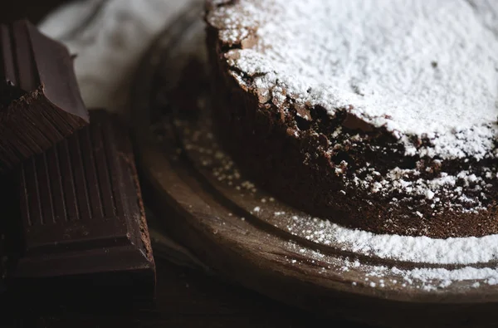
Depth to the chocolate bar segment at x=84, y=215, please. Measure in centimeters. Digits only. -> 24.5
